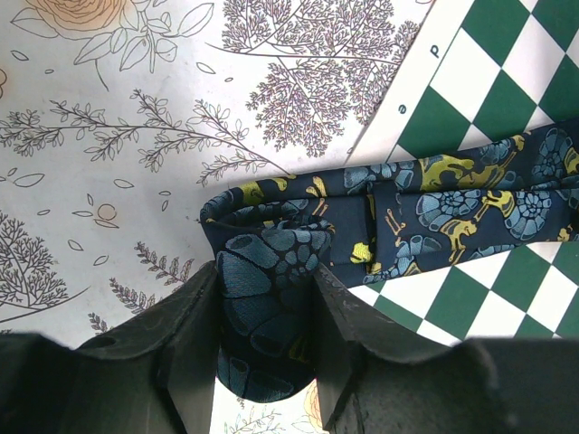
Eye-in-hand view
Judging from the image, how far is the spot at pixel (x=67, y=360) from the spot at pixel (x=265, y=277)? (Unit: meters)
0.079 m
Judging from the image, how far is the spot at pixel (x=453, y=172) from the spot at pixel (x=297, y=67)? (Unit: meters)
0.101 m
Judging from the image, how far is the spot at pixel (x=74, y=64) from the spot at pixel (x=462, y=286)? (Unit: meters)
0.236 m
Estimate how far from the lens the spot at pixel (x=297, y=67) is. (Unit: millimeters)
187 mm
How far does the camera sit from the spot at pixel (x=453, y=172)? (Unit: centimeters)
21.3 cm
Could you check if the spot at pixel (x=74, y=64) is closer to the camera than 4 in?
Nope
